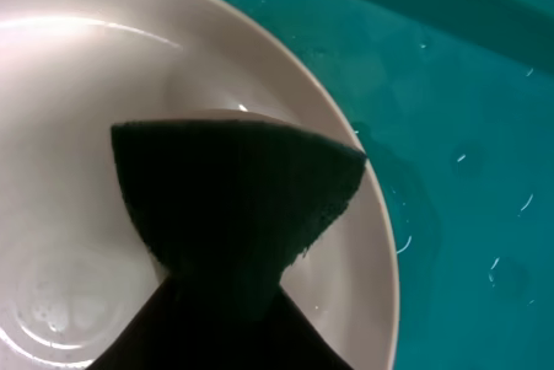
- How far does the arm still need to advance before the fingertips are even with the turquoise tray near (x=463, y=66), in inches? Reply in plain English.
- In the pointing direction, the distance still to close between the jaws and the turquoise tray near (x=463, y=66) is 2.2 inches.
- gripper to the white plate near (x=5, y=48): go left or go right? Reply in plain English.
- To line up with the white plate near (x=5, y=48), the gripper must shift left.
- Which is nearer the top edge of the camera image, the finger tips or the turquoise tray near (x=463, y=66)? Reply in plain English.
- The turquoise tray near (x=463, y=66) is closer to the top edge than the finger tips.
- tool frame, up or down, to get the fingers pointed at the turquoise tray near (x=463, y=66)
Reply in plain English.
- In the gripper's own frame, the vertical direction toward the turquoise tray near (x=463, y=66) is up.
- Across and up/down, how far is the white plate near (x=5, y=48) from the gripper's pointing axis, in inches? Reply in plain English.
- To center the white plate near (x=5, y=48) on the tool axis, the gripper moves 2.5 inches to the left and 1.9 inches up.
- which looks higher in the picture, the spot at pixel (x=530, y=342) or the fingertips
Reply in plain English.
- In the picture, the fingertips appear higher than the spot at pixel (x=530, y=342).
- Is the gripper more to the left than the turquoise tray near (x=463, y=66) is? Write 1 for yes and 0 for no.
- 1
